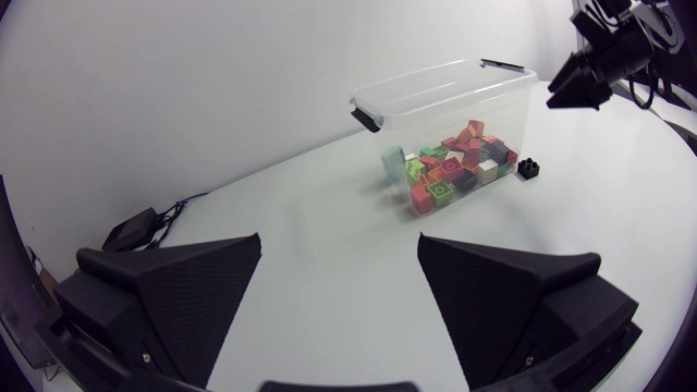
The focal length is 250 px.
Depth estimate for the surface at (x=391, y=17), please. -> 563 millimeters or so.
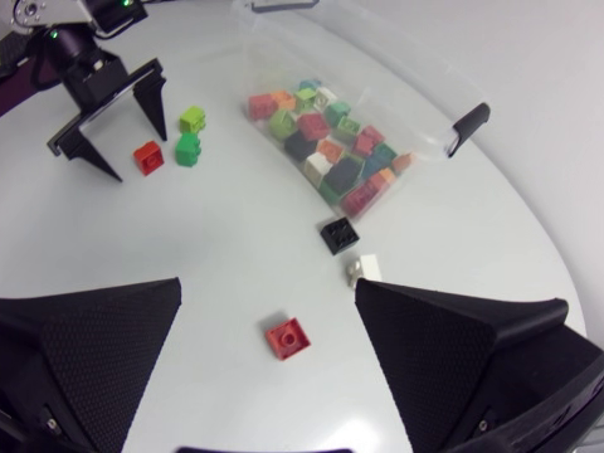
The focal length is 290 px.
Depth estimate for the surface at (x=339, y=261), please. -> 324 millimeters or so.
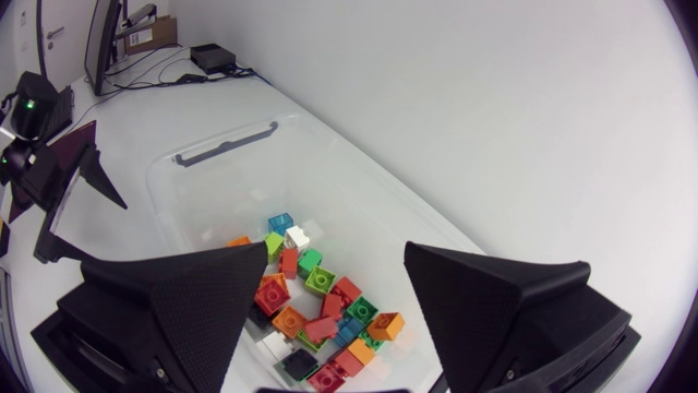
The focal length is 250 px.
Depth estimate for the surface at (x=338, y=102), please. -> 570 millimeters or so.
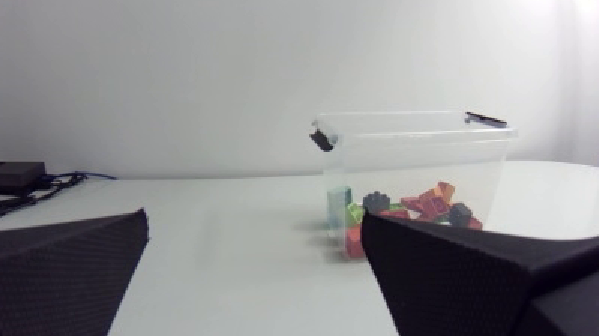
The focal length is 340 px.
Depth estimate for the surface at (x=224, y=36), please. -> 708 millimeters or so.
